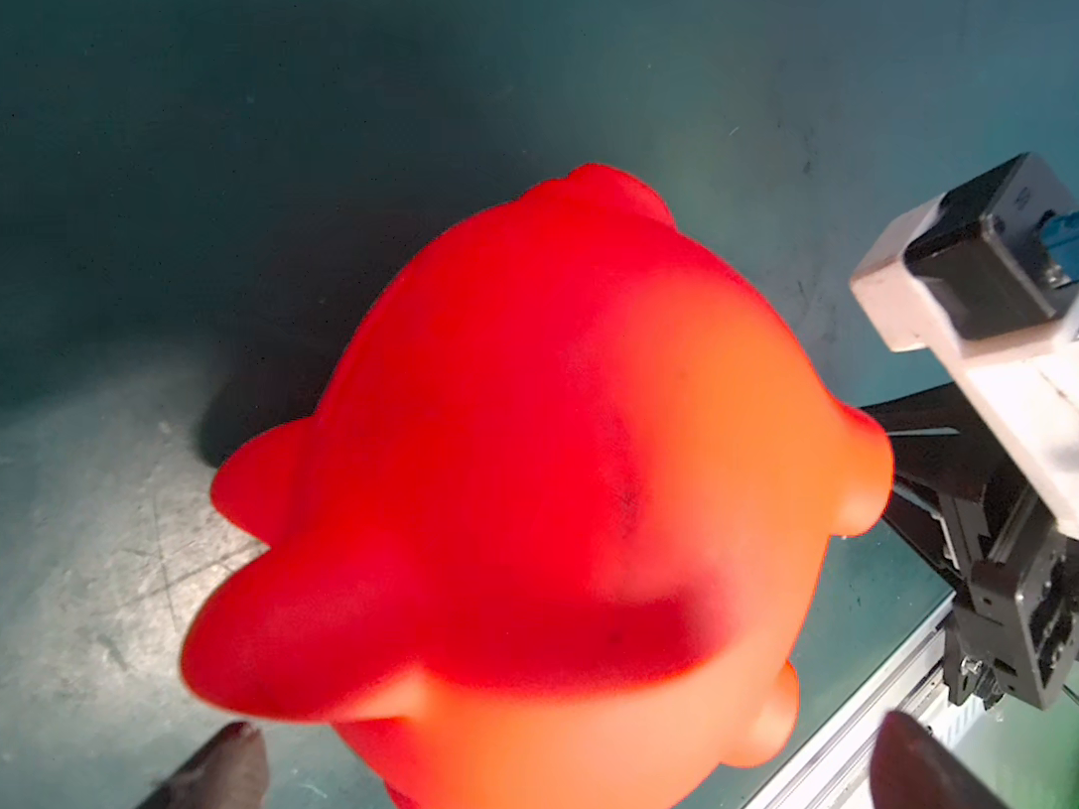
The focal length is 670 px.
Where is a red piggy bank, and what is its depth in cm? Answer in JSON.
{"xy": [558, 493], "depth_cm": 9.0}
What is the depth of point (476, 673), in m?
0.09
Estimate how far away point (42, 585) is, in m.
0.14
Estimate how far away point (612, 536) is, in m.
0.09
